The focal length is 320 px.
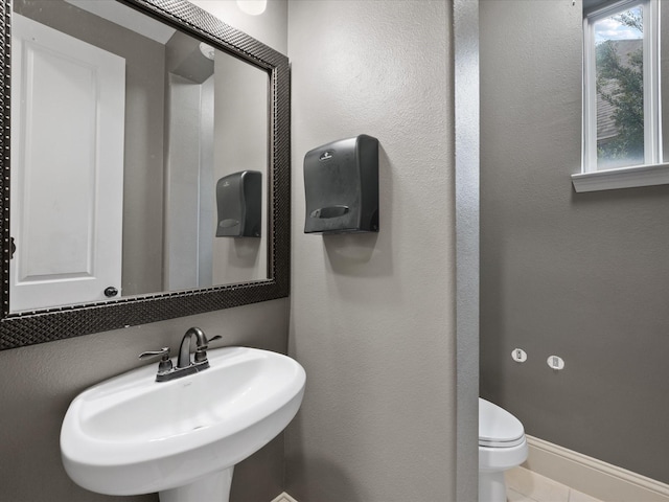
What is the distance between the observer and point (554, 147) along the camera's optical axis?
166cm

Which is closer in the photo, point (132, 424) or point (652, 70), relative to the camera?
point (132, 424)

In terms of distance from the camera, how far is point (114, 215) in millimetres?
981

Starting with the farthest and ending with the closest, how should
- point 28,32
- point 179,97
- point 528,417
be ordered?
point 528,417 > point 179,97 > point 28,32

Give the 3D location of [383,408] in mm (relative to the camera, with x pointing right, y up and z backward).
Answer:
(166, -536, -1102)

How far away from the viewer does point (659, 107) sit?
58.3 inches

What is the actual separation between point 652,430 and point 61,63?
257cm

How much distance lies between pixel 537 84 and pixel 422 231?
1347 mm

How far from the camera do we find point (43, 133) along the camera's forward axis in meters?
0.85

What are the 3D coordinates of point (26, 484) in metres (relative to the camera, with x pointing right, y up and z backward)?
(-0.77, -0.58, -0.81)

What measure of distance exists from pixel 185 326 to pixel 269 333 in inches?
14.0

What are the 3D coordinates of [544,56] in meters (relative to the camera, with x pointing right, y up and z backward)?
(1.10, 1.01, -1.69)

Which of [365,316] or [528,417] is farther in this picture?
[528,417]

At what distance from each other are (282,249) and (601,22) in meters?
1.98

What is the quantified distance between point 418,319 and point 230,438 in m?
0.61

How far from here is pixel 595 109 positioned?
1.65 metres

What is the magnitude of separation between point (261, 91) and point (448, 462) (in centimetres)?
147

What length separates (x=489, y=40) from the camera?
1.88 m

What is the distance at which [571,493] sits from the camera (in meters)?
1.58

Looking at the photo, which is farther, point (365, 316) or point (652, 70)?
point (652, 70)

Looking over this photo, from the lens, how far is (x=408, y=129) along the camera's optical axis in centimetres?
103

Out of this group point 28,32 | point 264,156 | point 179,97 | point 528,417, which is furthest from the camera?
point 528,417

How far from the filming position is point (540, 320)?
170 cm
